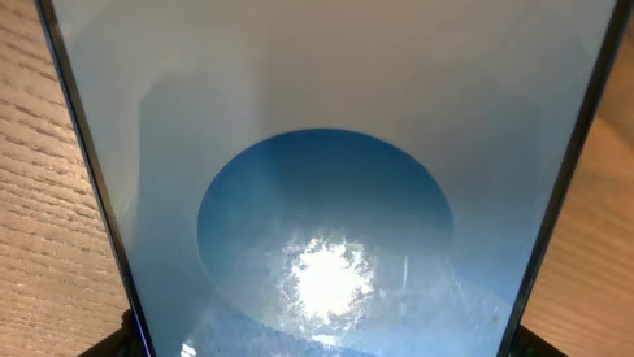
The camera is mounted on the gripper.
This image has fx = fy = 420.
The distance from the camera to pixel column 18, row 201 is 10 cm.
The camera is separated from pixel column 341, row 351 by 8 cm.
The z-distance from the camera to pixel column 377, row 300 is 8 cm.
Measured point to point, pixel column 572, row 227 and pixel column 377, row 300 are 9 cm apart.
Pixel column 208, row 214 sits 7 cm from the camera.
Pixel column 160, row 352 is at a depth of 9 cm.
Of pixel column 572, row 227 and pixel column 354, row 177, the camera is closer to pixel column 354, row 177.
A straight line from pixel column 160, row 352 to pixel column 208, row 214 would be 4 cm long.
